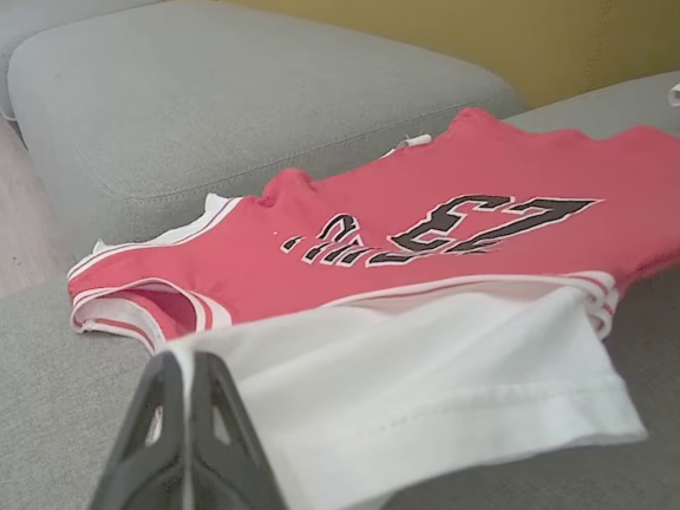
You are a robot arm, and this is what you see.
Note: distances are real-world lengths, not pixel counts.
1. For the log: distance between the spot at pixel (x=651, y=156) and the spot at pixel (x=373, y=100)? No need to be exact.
A string stretched from the spot at pixel (x=651, y=156) to the spot at pixel (x=373, y=100) would measure 36 centimeters.
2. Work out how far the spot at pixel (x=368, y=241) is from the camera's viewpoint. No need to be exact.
The spot at pixel (x=368, y=241) appears at a camera distance of 38 centimeters.
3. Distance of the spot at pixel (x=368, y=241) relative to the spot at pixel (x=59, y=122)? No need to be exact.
The estimated distance from the spot at pixel (x=368, y=241) to the spot at pixel (x=59, y=122) is 65 centimeters.
